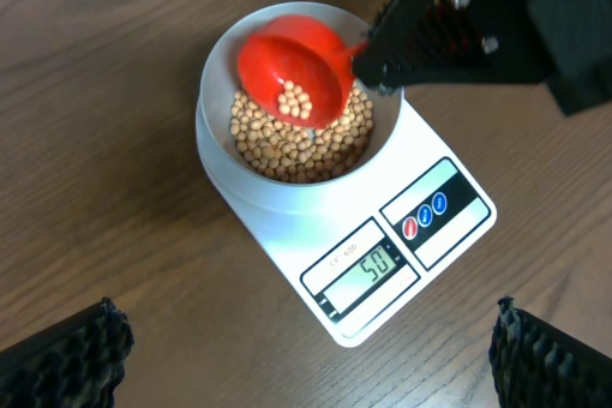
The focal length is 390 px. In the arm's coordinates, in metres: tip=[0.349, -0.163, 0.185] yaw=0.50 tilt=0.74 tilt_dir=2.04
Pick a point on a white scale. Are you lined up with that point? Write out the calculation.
White scale: at (408, 258)
Spot straight below the gripper: (303, 313)
Error right in the picture ≈ 0.073 m
Error up in the picture ≈ 0.038 m
Picture right, in the arm's axes = (cos(yaw), sin(yaw)) = (cos(0.50), sin(0.50)) = (0.878, 0.479)
Picture up, in the arm's axes = (-sin(yaw), cos(yaw)) = (-0.479, 0.878)
Move = error right * picture right + error up * picture up = 0.073 * (0.878, 0.479) + 0.038 * (-0.479, 0.878) = (0.046, 0.068) m
New position = tip + move = (0.349, -0.163) + (0.046, 0.068) = (0.395, -0.095) m
Length of the move = sqrt(0.046^2 + 0.068^2) = 0.082 m
Lined up (within 0.02 m)? 0.082 >= 0.02, so no
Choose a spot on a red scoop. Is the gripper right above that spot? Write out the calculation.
Red scoop: at (292, 83)
Spot straight below the gripper: (303, 313)
Error right in the picture ≈ -0.009 m
Error up in the picture ≈ 0.129 m
Picture right, in the arm's axes = (cos(yaw), sin(yaw)) = (cos(0.50), sin(0.50)) = (0.878, 0.479)
Picture up, in the arm's axes = (-sin(yaw), cos(yaw)) = (-0.479, 0.878)
Move = error right * picture right + error up * picture up = -0.009 * (0.878, 0.479) + 0.129 * (-0.479, 0.878) = (-0.070, 0.109) m
New position = tip + move = (0.349, -0.163) + (-0.070, 0.109) = (0.279, -0.054) m
Length of the move = sqrt((-0.070)^2 + 0.109^2) = 0.130 m
Lined up (within 0.02 m)? 0.130 >= 0.02, so no
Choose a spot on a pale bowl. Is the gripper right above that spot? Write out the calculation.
Pale bowl: at (215, 132)
Spot straight below the gripper: (303, 313)
Error right in the picture ≈ -0.054 m
Error up in the picture ≈ 0.102 m
Picture right, in the arm's axes = (cos(yaw), sin(yaw)) = (cos(0.50), sin(0.50)) = (0.878, 0.479)
Picture up, in the arm's axes = (-sin(yaw), cos(yaw)) = (-0.479, 0.878)
Move = error right * picture right + error up * picture up = -0.054 * (0.878, 0.479) + 0.102 * (-0.479, 0.878) = (-0.096, 0.064) m
New position = tip + move = (0.349, -0.163) + (-0.096, 0.064) = (0.253, -0.099) m
Length of the move = sqrt((-0.096)^2 + 0.064^2) = 0.115 m
Lined up (within 0.02 m)? 0.115 >= 0.02, so no
